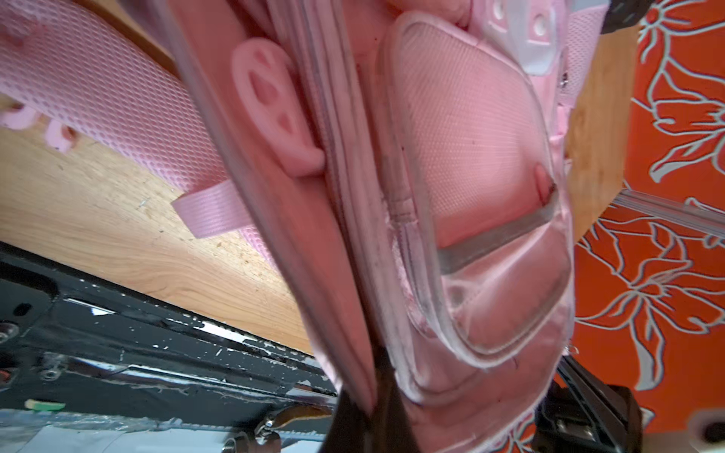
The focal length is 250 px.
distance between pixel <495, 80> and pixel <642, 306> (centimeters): 78.1
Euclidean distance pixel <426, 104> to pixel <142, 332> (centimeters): 29.6
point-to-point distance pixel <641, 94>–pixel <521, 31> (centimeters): 59.5
